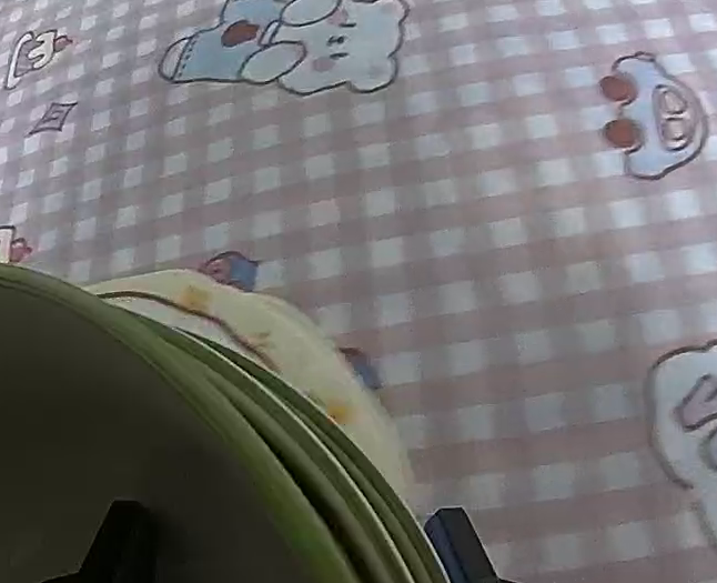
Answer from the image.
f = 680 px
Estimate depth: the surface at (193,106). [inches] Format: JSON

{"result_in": 13.1}

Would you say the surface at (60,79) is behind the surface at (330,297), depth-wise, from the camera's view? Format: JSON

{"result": true}

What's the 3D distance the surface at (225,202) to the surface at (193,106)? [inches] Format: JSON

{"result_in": 2.7}

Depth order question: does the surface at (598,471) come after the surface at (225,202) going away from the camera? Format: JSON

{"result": false}

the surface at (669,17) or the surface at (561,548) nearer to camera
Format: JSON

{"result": "surface at (561,548)"}

